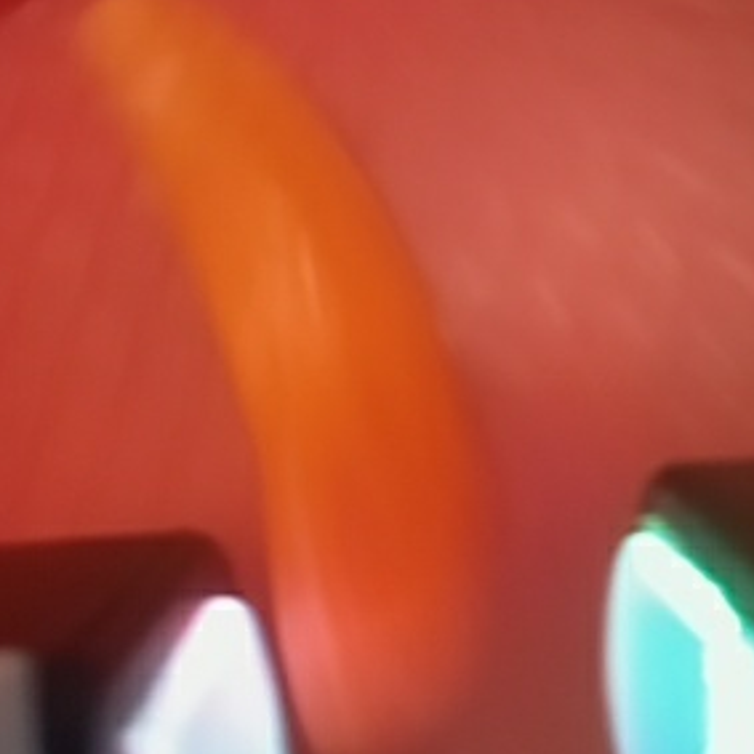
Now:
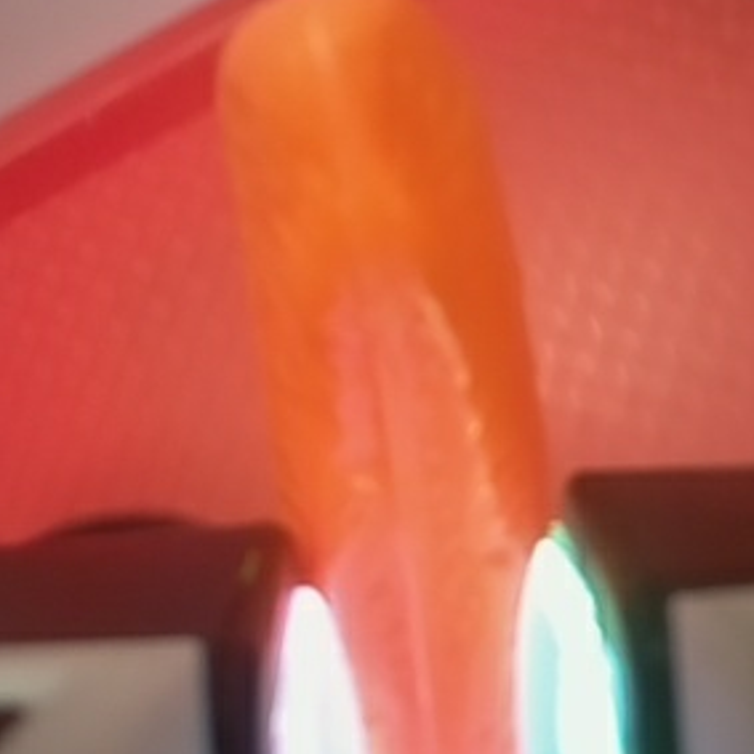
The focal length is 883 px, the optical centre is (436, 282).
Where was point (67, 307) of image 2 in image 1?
out of view
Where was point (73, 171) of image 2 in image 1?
out of view
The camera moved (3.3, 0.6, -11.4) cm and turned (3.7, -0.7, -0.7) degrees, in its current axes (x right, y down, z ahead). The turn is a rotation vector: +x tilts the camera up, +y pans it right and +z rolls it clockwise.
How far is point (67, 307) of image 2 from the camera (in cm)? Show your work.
Match in image 1: out of view, so can't triangulate
Estimated depth ~ 21.7 cm
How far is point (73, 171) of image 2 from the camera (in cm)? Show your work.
Match in image 1: out of view, so can't triangulate
Estimated depth ~ 22.2 cm
